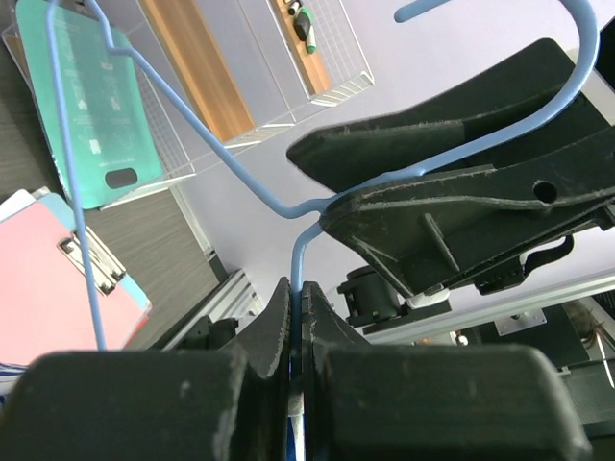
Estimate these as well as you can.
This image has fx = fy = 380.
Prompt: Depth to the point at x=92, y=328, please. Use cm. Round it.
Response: approx. 52 centimetres

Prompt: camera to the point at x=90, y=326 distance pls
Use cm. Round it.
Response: approx. 52 centimetres

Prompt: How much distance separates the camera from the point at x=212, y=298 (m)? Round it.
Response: approx. 0.82 metres

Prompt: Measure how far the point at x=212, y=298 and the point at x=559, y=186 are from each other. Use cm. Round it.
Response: approx. 77 centimetres

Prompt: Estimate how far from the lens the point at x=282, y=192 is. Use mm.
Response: approx. 875 millimetres

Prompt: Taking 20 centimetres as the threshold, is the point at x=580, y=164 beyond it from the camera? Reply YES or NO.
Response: NO

